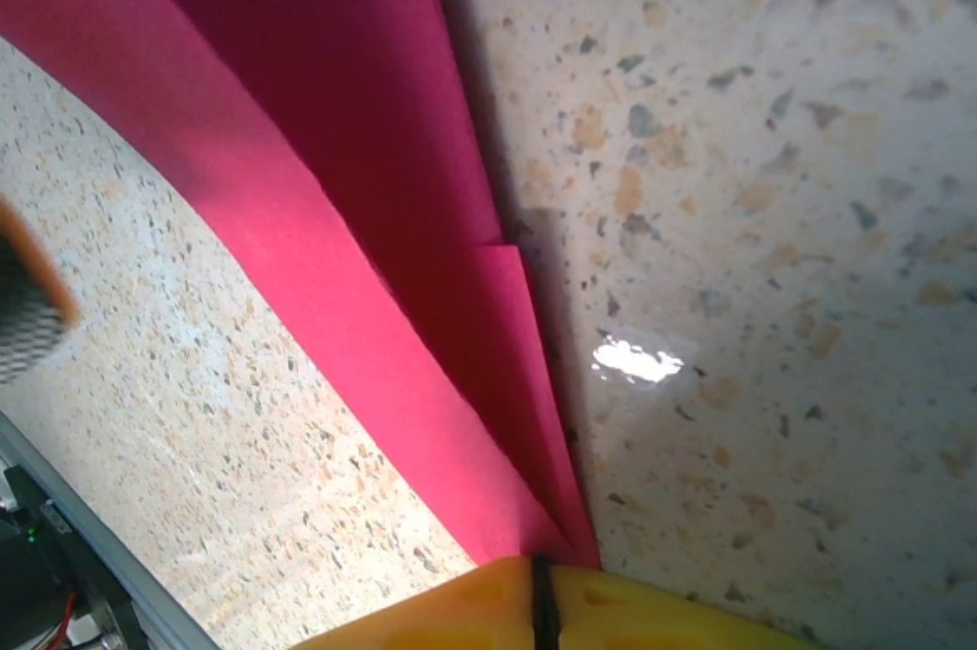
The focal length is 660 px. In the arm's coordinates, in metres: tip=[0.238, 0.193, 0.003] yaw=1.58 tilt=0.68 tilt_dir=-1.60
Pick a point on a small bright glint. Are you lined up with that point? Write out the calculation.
Small bright glint: pixel (637, 361)
Spot straight below the gripper: (552, 586)
Error right in the picture ≈ 0.012 m
Error up in the picture ≈ 0.040 m
Picture right, in the arm's axes = (cos(yaw), sin(yaw)) = (cos(1.58), sin(1.58)) = (-0.009, 1.000)
Picture up, in the arm's axes = (-sin(yaw), cos(yaw)) = (-1.000, -0.009)
Move = error right · picture right + error up · picture up = 0.012 · (-0.009, 1.000) + 0.040 · (-1.000, -0.009) = (-0.040, 0.012) m
New position = tip + move = (0.238, 0.193) + (-0.040, 0.012) = (0.198, 0.205) m
Distance to move = √((-0.040)² + 0.012²) = 0.042 m
Lined up (within 0.02 m)? 0.042 ≥ 0.02, so no
